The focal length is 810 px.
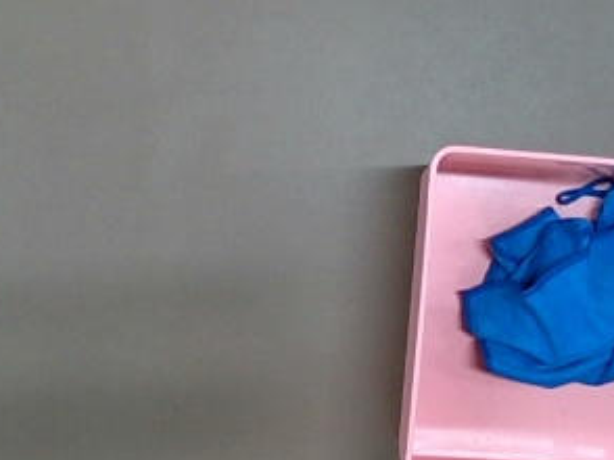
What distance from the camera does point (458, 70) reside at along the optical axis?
592 millimetres

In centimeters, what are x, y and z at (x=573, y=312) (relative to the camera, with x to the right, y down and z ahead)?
(18.7, 5.8, 56.1)

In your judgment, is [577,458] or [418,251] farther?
[577,458]

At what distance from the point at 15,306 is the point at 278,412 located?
0.697 ft

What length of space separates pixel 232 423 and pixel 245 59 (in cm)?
27.0

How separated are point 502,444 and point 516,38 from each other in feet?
0.995

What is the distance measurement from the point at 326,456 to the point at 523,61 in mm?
329

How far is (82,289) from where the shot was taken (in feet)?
1.978

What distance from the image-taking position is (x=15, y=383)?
609 millimetres

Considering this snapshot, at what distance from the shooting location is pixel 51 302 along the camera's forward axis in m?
0.604

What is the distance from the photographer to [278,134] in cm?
59.5

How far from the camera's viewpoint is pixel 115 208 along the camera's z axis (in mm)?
599

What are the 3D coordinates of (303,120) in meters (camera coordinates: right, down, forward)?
(-0.002, -0.079, 0.594)

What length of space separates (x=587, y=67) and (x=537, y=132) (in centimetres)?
5.8

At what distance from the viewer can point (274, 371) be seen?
0.607 metres

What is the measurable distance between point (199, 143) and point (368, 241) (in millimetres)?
143

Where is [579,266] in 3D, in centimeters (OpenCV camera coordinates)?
(19.2, 2.6, 56.4)

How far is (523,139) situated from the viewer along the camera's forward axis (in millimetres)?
596

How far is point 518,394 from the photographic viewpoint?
60.8cm
